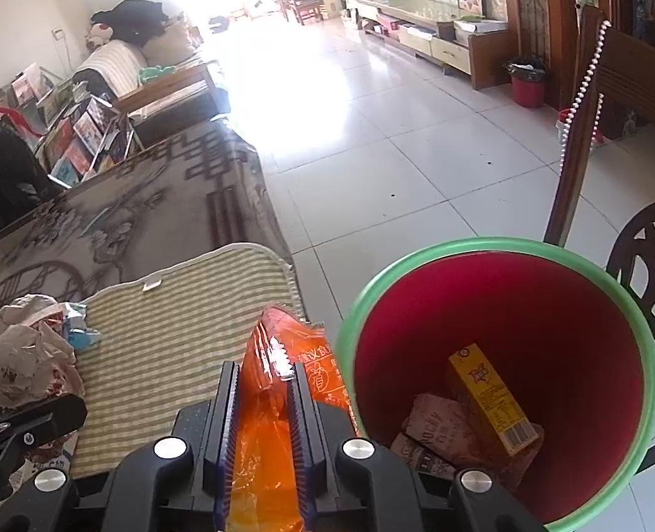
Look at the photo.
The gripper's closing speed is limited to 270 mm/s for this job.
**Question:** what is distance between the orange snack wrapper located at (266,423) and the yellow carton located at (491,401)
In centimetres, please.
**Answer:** 30.9

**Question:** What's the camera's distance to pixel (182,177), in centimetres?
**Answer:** 58.9

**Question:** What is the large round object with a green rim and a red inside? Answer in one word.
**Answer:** Bin

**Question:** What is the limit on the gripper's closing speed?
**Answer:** 270 mm/s

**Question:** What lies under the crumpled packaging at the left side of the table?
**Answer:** A checkered cloth mat

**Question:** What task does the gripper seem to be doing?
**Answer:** It seems to be clearing trash from the table into a bin.

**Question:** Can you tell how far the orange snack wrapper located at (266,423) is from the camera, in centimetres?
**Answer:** 11.0

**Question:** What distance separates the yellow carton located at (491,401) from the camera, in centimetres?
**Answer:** 34.4

